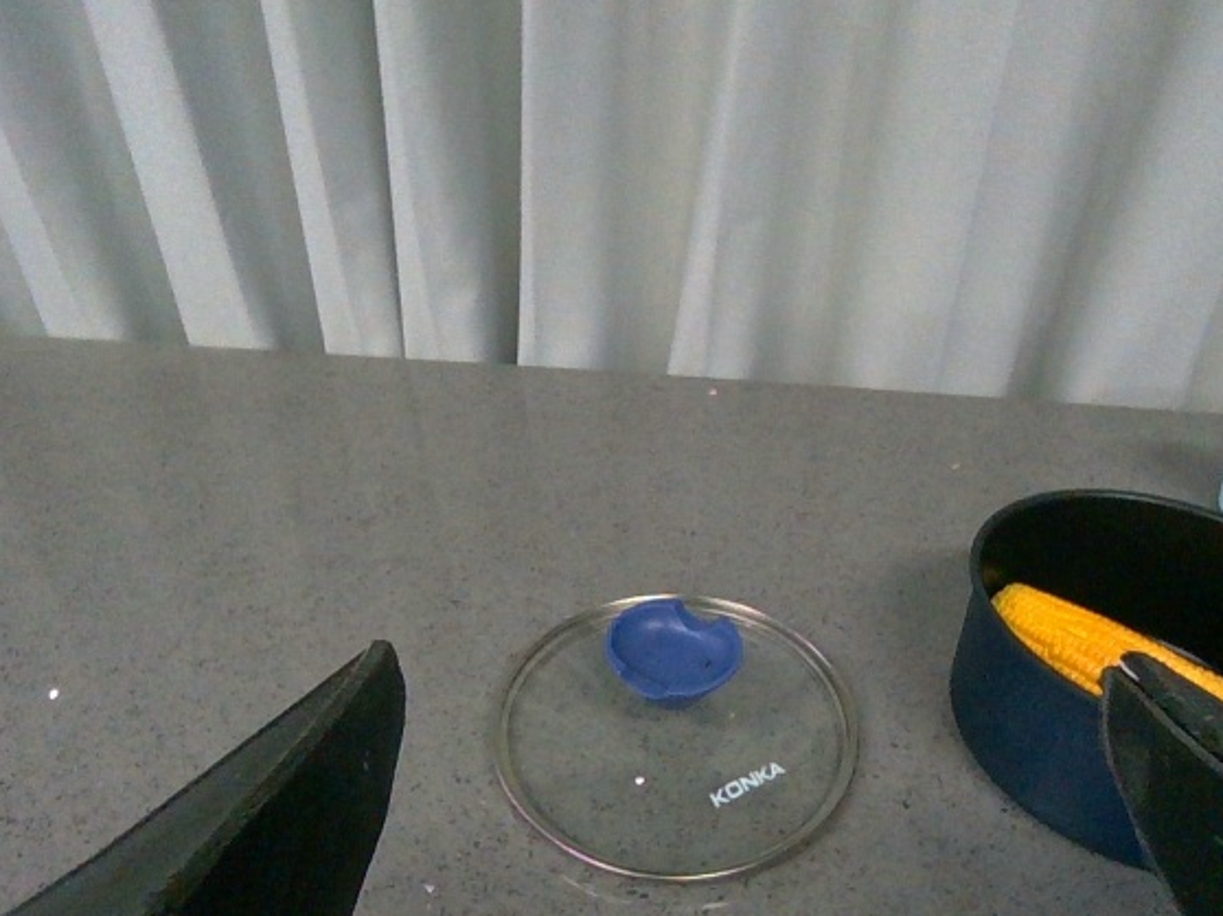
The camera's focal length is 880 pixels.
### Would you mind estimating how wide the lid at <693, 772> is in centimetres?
16.6

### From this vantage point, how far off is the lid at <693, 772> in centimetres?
38.8

